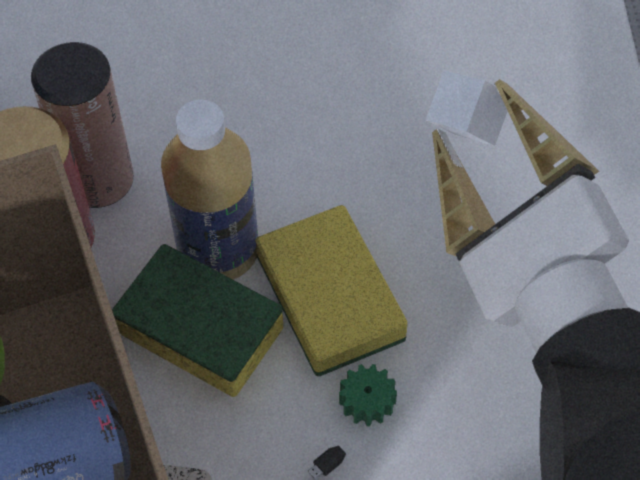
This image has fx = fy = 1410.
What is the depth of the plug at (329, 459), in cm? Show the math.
Physical size ≈ 2.6 cm
Endpoints: (311, 475), (342, 449)
Size in the image = √((342 − 311)² + (475 − 449)²) = 40 px
Distance from the camera = focal length × physical size / size in the image = 1410 × 2.6 / 40 = 91.7 cm
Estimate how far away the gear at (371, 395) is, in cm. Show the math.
Physical size ≈ 3.8 cm
Endpoints: (339, 395), (396, 395)
Size in the image = 396 − 339 = 57 px
Distance from the camera = focal length × physical size / size in the image = 1410 × 3.8 / 57 = 94.0 cm
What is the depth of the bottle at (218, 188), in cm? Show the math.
Physical size ≈ 5.8 cm
Endpoints: (166, 195), (253, 185)
Size in the image = √((253 − 166)² + (195 − 185)²) = 88 px
Distance from the camera = focal length × physical size / size in the image = 1410 × 5.8 / 88 = 92.9 cm
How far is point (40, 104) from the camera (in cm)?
94.2
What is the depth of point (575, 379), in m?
0.781
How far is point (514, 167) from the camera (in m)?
1.053
